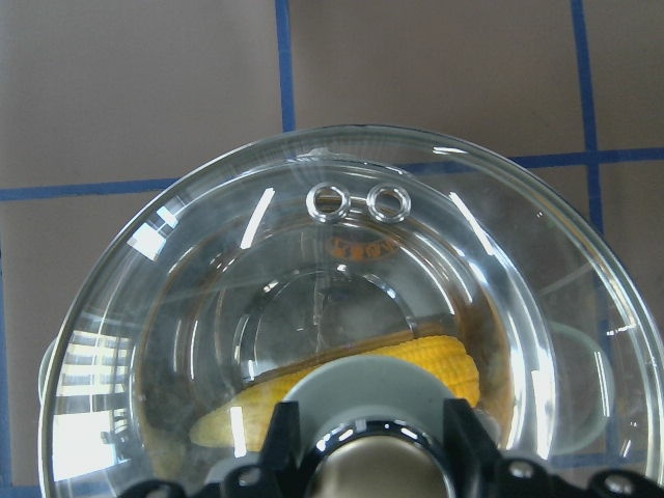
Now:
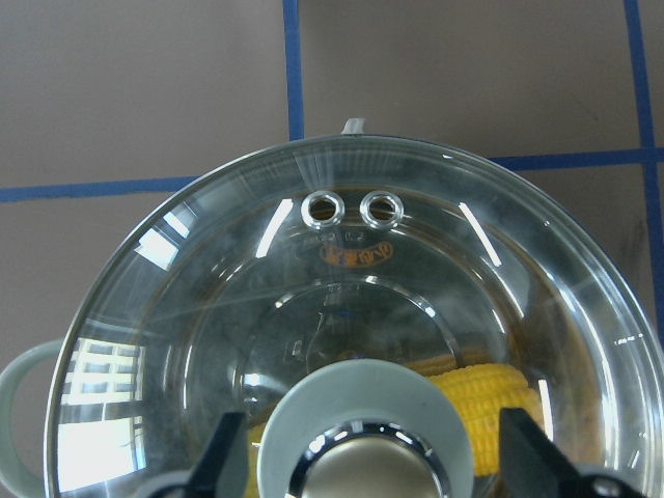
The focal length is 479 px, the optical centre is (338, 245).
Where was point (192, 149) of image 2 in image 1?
[200, 153]
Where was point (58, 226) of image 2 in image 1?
[88, 219]
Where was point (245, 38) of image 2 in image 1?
[245, 56]
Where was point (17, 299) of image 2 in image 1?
[54, 280]
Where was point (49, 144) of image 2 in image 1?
[78, 149]
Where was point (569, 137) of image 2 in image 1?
[523, 142]
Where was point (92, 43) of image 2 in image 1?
[114, 60]
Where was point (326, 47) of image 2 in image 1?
[315, 63]
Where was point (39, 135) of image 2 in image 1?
[70, 141]
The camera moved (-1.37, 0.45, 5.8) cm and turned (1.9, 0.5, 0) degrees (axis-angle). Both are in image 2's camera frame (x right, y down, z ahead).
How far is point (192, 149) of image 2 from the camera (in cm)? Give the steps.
Same point in image 1: (200, 153)
Lens distortion: small
Corrected for the turn = (200, 153) rotated by (-1.9, -0.5, 0) degrees = (196, 169)
Parallax in y = 169 - 149 = 20 px
Pixels from centre = 169 - 245 = -76 px
Depth = (focal length * move down - pixels from centre * move ahead) / parallax = (479 * 0.45 - (-76) * 5.8) / 20 = (215.55 - (-440.8)) / 20 = 656.35 / 20 = 32.8 cm
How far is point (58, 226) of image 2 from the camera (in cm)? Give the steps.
Same point in image 1: (88, 219)
Lens distortion: small
Corrected for the turn = (88, 219) rotated by (-1.9, -0.5, 0) degrees = (83, 235)
Parallax in x = 83 - 58 = 25 px
Pixels from centre = 83 - 338 = -255 px
Depth = (focal length * move right - pixels from centre * move ahead) / parallax = (479 * (-1.37) - (-255) * 5.8) / 25 = (-656.23 - (-1479)) / 25 = 822.77 / 25 = 32.9 cm
